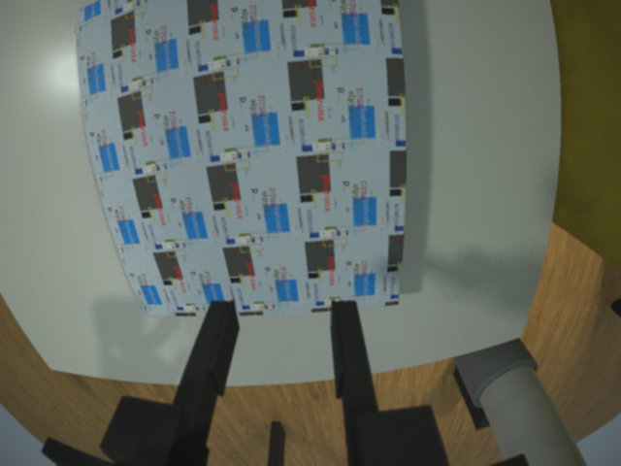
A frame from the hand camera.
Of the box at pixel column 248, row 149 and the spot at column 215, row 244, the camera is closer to the box at pixel column 248, row 149.
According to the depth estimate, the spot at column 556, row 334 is 1.201 m from the camera.
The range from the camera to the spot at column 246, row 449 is 1.590 m.
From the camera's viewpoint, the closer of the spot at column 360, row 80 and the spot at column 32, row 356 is the spot at column 360, row 80.
